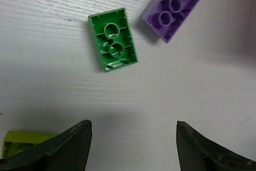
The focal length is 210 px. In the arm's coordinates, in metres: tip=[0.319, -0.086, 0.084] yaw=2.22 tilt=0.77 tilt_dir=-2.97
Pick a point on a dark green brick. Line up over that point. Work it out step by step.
Dark green brick: at (112, 39)
Where the gripper would land: (107, 105)
Gap right in the picture ≈ 0.002 m
Gap up in the picture ≈ 0.062 m
Picture right, in the arm's axes = (cos(yaw), sin(yaw)) = (cos(2.22), sin(2.22)) = (-0.605, 0.797)
Picture up, in the arm's axes = (-sin(yaw), cos(yaw)) = (-0.797, -0.605)
Move = gap right × picture right + gap up × picture up = 0.002 × (-0.605, 0.797) + 0.062 × (-0.797, -0.605) = (-0.051, -0.036) m
New position = tip + move = (0.319, -0.086) + (-0.051, -0.036) = (0.268, -0.122) m
Distance to move = √((-0.051)² + (-0.036)²) = 0.062 m
Lined up already (within 0.02 m)? 0.062 ≥ 0.02, so no
